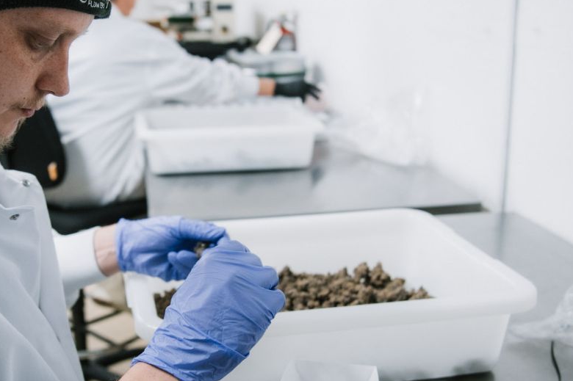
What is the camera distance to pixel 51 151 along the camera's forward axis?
2103 mm

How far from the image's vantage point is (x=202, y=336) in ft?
2.76

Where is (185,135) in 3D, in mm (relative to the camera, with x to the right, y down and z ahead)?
(-314, -170, 1902)

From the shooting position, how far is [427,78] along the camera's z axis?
2.04 meters

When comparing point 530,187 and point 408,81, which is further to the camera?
point 408,81

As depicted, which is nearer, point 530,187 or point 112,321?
point 530,187

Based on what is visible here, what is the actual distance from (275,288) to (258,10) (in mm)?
3786

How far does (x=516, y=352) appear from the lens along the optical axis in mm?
1141

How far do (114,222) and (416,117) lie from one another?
1134 millimetres

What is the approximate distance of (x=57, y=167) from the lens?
83.9 inches

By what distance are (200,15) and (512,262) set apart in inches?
196

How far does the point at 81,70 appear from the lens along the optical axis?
224cm

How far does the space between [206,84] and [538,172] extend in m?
1.37

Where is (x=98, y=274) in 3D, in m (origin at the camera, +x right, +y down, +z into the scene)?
(-0.40, 0.18, 1.27)

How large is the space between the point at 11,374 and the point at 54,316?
0.24 meters

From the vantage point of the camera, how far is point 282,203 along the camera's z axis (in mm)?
1710

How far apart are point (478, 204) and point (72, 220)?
4.39ft

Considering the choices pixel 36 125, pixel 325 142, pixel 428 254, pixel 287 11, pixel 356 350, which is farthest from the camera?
pixel 287 11

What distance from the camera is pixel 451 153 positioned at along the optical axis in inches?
76.9

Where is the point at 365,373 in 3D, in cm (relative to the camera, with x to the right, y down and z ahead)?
(11, 26, 90)

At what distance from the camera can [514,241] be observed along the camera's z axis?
153 centimetres

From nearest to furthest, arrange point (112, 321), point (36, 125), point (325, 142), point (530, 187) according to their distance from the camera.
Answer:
point (530, 187)
point (36, 125)
point (325, 142)
point (112, 321)

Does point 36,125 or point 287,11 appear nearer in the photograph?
point 36,125
